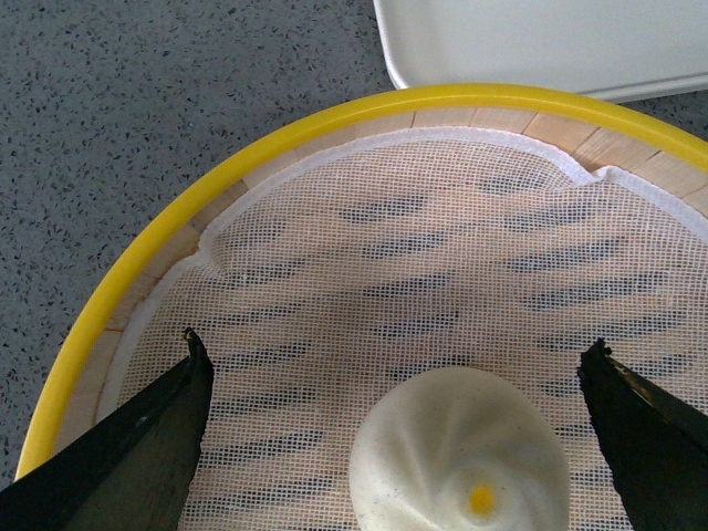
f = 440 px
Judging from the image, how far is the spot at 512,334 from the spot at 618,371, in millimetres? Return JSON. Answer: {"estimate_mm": 53}
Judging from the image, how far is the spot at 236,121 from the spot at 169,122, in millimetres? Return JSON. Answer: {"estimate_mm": 29}
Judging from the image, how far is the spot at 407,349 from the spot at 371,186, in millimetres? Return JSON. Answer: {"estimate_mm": 54}
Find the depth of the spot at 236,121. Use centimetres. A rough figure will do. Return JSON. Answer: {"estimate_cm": 19}
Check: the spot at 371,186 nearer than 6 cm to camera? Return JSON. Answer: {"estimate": false}
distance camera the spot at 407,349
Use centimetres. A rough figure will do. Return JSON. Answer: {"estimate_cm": 14}
